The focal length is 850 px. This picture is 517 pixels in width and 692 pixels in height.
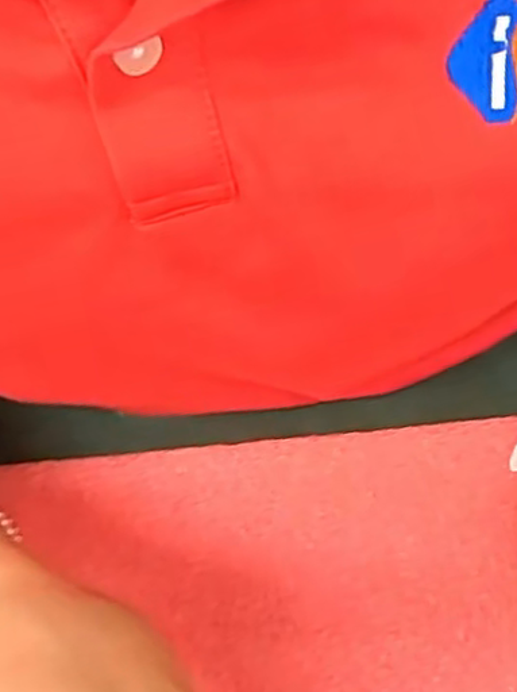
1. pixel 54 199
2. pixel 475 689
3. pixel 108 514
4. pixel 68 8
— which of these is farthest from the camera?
pixel 108 514

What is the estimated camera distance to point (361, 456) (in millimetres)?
309

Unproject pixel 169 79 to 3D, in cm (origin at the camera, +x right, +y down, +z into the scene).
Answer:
(-2.1, -6.3, 20.2)

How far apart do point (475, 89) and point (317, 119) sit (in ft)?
0.130

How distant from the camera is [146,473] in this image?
1.046 ft

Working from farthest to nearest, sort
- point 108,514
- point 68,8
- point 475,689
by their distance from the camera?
1. point 108,514
2. point 475,689
3. point 68,8

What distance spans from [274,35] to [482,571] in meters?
0.193

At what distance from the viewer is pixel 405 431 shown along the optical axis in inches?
12.22

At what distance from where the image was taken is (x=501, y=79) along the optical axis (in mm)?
196

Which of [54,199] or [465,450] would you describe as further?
[465,450]

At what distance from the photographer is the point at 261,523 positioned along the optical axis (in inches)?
12.10

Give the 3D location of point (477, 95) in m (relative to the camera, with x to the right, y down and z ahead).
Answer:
(0.053, -0.061, 0.200)

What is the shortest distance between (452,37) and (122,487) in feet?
0.659

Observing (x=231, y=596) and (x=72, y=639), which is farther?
(x=231, y=596)

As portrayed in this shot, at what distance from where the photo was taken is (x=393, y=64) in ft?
0.647

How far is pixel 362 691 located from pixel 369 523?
2.14 inches

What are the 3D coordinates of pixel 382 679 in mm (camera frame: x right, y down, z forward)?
(42, 110, 283)

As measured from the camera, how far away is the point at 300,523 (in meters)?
0.304

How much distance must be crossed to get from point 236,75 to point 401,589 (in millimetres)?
182

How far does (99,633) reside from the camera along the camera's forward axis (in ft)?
0.654

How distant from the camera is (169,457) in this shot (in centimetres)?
32.0

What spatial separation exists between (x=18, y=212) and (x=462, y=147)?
116mm

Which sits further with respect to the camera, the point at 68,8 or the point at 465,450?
the point at 465,450
